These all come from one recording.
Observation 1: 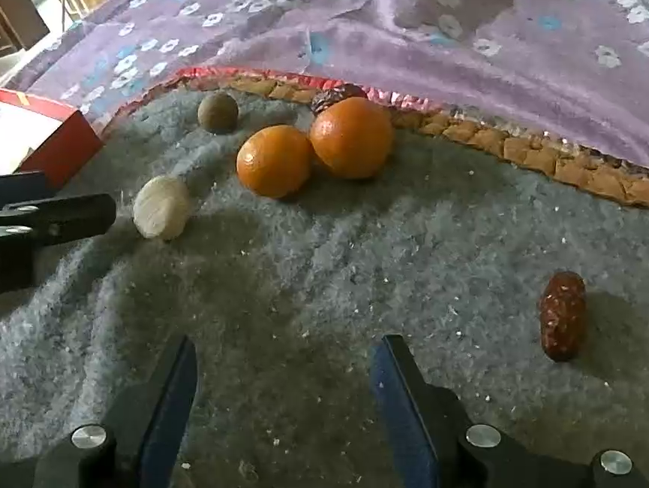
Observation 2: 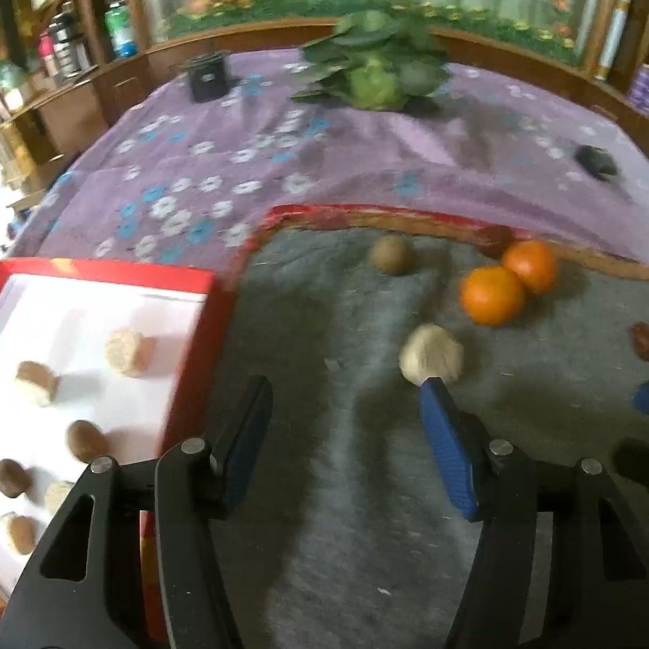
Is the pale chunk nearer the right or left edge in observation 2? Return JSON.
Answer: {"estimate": "right"}
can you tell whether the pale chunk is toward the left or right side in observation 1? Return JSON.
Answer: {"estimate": "left"}
